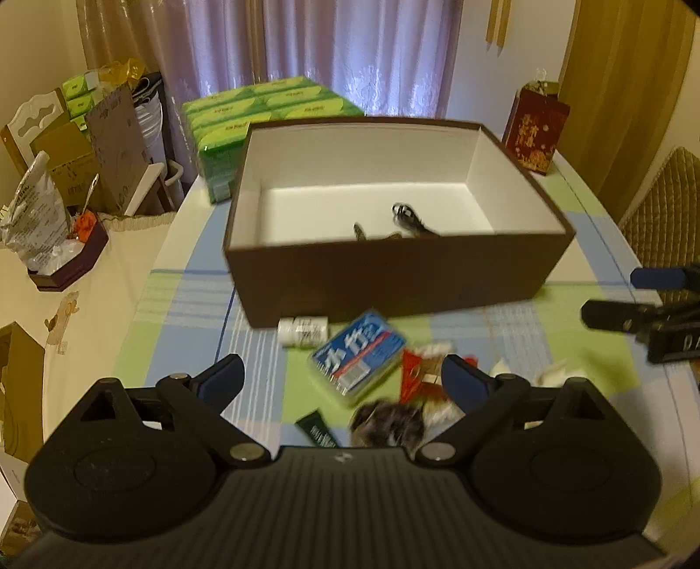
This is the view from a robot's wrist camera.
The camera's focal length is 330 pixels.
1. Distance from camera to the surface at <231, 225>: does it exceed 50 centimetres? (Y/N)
N
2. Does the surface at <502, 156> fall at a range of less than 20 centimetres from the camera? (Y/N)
N
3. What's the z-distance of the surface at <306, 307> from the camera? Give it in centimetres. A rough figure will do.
About 31 centimetres
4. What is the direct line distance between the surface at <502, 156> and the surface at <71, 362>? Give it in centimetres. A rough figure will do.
About 93 centimetres
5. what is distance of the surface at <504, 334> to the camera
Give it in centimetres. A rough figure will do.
About 33 centimetres
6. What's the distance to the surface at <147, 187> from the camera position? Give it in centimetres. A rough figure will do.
About 107 centimetres
